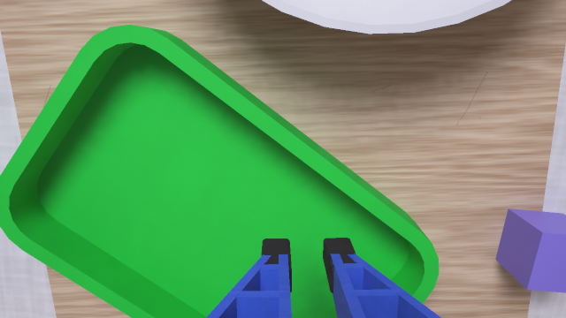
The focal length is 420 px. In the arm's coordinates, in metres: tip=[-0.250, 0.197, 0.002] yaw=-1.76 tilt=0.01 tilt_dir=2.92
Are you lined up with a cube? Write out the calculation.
Cube: at (534, 249)
Where the gripper would land: (298, 192)
Gap right in the image ≈ 0.110 m
Gap up in the image ≈ -0.021 m
Image right, in the arm's axes = (cos(yaw), sin(yaw)) = (cos(-1.76), sin(-1.76)) = (-0.188, -0.982)
Image up, in the arm's axes = (-sin(yaw), cos(yaw)) = (0.982, -0.188)
Move = gap right · image right + gap up · image up = 0.110 · (-0.188, -0.982) + (-0.021) · (0.982, -0.188) = (-0.041, -0.104) m
Goal = tip + move = (-0.250, 0.197) + (-0.041, -0.104) = (-0.291, 0.093) m
Length of the move = √((-0.041)² + (-0.104)²) = 0.112 m
Lined up (within 0.02 m)? 0.112 ≥ 0.02, so no
